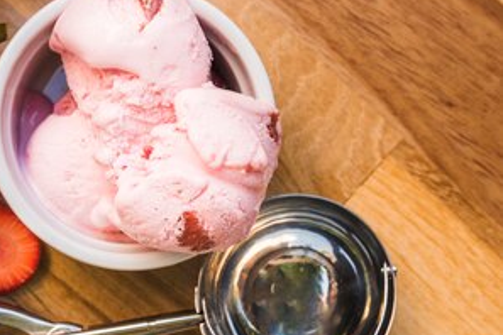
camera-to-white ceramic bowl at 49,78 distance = 0.533 m
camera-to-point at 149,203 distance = 0.485 m
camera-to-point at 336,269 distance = 0.554 m
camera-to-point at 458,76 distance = 0.558 m
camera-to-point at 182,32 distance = 0.491 m
